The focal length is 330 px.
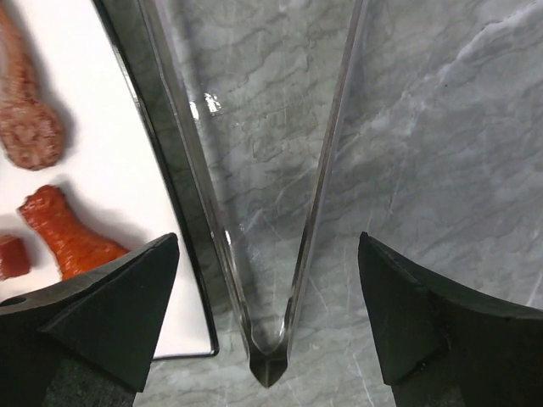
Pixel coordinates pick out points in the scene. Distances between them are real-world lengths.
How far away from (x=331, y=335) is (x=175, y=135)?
0.453ft

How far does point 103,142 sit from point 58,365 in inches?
4.33

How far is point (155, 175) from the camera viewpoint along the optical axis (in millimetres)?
154

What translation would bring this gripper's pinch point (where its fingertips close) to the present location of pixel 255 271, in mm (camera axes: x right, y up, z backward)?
(-7, -20, -32)

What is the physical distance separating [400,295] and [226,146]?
106 mm

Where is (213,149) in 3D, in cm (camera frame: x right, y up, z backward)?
(-3.2, 2.6, -16.5)

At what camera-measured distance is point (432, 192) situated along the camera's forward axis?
16.5cm

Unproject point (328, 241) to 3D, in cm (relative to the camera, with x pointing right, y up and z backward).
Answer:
(2.7, -2.1, -17.5)

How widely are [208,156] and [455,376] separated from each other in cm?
13.5

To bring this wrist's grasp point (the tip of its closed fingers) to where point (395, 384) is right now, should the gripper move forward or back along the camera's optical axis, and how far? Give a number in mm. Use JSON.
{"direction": "back", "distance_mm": 48}

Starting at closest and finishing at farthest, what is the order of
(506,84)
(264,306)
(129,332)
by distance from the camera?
1. (129,332)
2. (506,84)
3. (264,306)

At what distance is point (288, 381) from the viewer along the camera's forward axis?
0.655 feet

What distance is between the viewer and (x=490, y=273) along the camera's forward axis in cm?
17.5

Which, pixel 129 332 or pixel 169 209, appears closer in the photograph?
pixel 129 332

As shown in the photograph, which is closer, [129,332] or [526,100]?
[129,332]

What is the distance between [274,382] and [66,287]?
15.0 centimetres

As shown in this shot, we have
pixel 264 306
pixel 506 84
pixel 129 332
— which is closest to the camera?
pixel 129 332

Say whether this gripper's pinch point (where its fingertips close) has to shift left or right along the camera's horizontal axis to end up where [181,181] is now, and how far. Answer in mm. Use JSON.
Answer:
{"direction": "left", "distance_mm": 44}

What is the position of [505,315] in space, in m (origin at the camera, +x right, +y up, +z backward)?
(0.042, -0.021, -0.061)

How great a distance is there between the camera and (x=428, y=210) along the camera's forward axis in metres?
0.168

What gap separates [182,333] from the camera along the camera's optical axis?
16.7 centimetres

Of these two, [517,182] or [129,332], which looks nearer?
[129,332]

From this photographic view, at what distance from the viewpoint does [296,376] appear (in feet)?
0.650

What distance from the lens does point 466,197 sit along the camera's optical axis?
6.50 inches

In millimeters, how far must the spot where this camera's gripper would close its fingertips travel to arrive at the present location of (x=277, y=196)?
30

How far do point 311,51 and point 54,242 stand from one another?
147mm

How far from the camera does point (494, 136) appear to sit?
0.157 metres
